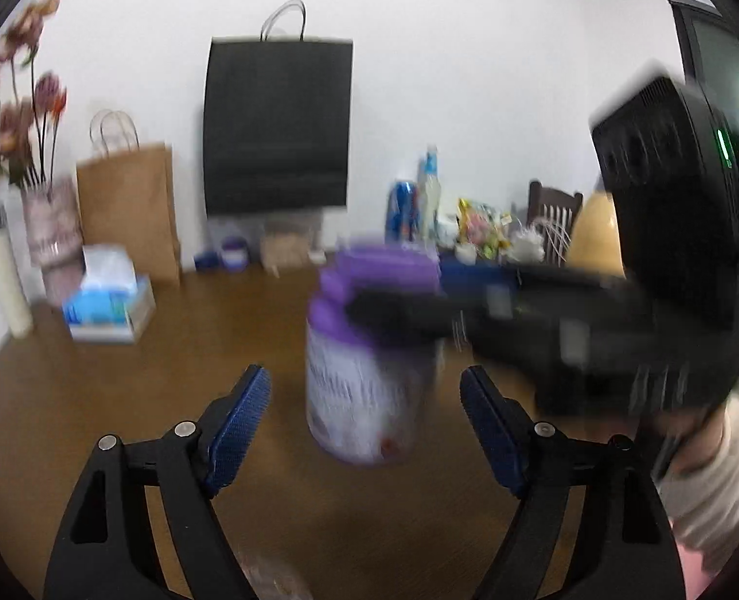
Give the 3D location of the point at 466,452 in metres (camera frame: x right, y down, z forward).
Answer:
(0.089, 0.141, 0.241)

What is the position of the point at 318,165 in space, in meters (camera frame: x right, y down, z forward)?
(-0.086, -0.226, 0.463)

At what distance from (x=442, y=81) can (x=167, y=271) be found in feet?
2.556

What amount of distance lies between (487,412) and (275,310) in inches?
15.30

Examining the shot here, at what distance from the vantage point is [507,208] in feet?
3.015

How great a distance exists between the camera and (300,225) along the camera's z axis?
558mm

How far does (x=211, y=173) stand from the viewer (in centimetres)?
40.1

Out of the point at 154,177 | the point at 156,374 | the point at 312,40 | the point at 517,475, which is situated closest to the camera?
the point at 517,475

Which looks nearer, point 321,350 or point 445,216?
point 321,350

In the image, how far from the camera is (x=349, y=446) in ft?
0.399

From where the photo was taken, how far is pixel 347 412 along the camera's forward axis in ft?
0.376

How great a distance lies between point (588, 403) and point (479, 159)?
896 millimetres

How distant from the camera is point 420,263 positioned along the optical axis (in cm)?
10.9

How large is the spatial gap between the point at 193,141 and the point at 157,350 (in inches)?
15.53

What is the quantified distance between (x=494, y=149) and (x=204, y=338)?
90.3cm

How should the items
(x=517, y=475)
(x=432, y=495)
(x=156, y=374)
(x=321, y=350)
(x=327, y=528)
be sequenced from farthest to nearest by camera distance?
(x=156, y=374), (x=432, y=495), (x=327, y=528), (x=321, y=350), (x=517, y=475)

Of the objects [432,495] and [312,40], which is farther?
[312,40]

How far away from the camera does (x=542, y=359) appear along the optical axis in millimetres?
54

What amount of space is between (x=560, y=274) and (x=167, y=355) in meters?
0.399

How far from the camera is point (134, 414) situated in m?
0.220

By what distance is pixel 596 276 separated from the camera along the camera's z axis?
0.370 ft

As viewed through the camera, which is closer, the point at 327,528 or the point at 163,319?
the point at 327,528

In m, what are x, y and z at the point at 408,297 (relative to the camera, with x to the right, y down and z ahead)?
(0.012, -0.001, 0.091)
